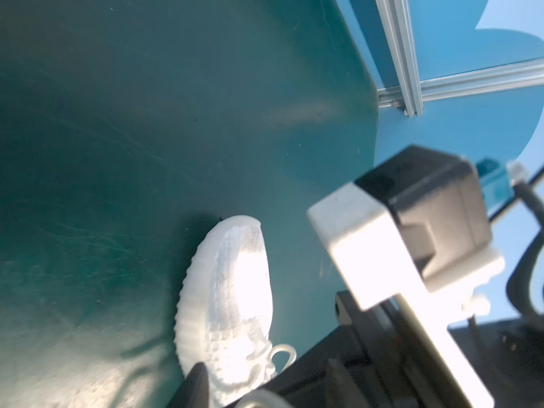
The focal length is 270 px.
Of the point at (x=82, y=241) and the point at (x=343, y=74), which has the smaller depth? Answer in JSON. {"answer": "point at (x=82, y=241)"}
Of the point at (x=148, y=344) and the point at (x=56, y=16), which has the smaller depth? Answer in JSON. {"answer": "point at (x=56, y=16)"}
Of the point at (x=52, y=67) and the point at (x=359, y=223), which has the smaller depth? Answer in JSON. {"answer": "point at (x=359, y=223)"}
